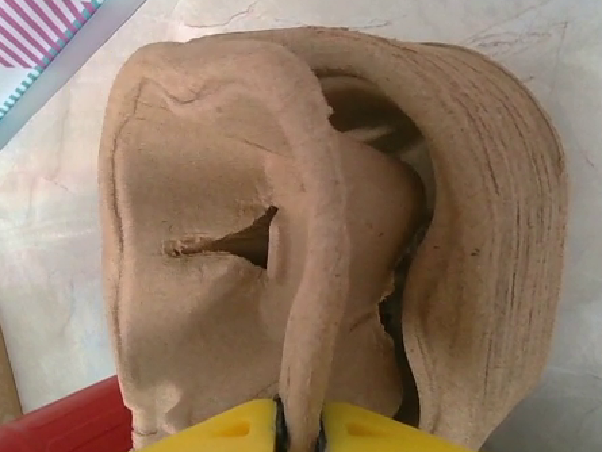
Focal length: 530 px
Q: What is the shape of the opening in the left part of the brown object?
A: The opening is roughly triangular, tapering to a narrow slit on its left side.
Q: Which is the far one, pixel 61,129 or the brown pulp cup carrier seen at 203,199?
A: Pixel 61,129.
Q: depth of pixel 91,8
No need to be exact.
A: 0.32 metres.
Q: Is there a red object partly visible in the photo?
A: Yes, there is.
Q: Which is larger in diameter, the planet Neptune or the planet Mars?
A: Neptune is larger.
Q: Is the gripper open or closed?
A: Nearly closed, around a brown edge.
